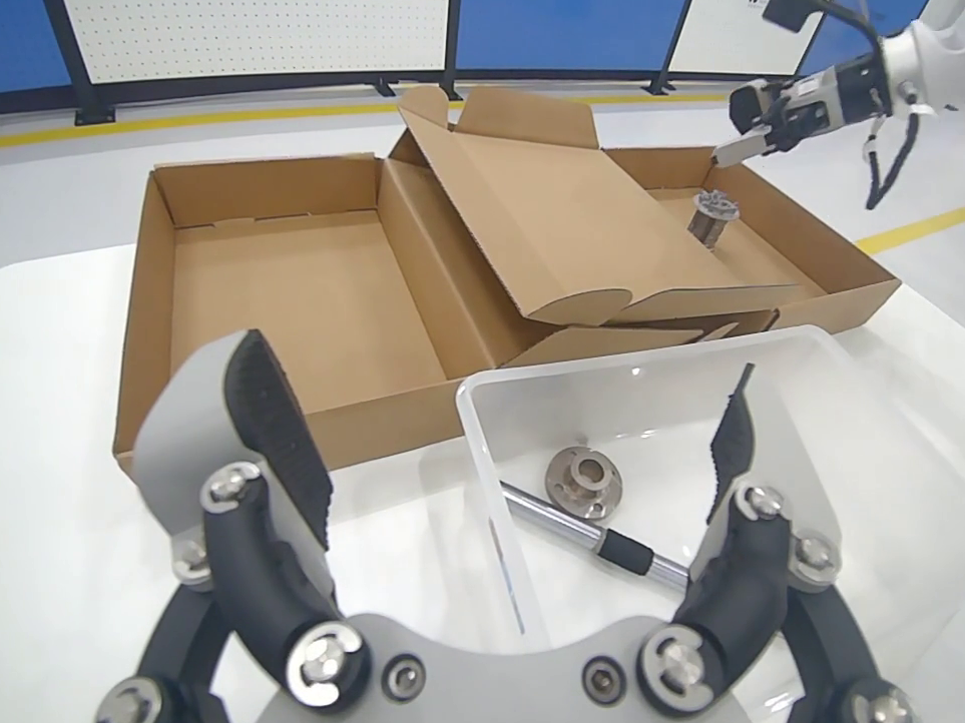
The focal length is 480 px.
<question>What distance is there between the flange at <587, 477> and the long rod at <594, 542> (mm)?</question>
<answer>The distance separating the flange at <587, 477> and the long rod at <594, 542> is roughly 45 mm.</answer>
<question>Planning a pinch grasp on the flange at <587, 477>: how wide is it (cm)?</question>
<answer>The real-world width of the flange at <587, 477> is close to 5.7 cm.</answer>
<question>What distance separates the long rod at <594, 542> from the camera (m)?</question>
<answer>The z-distance from the camera to the long rod at <594, 542> is 0.324 m.</answer>
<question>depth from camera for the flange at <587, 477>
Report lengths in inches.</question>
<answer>From the viewpoint of this photo, the flange at <587, 477> is 13.7 in away.</answer>
